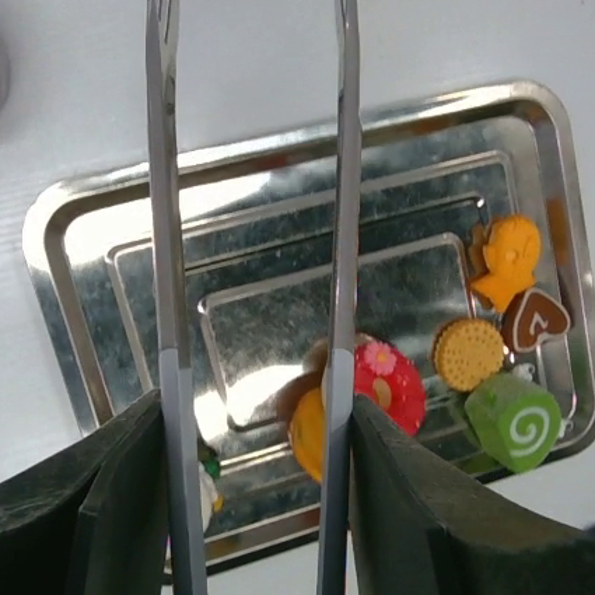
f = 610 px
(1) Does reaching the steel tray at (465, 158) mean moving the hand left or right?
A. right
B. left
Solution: A.
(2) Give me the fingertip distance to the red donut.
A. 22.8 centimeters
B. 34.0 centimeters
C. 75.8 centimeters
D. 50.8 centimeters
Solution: A.
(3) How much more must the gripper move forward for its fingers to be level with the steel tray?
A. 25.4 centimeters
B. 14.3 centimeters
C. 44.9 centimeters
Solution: A.
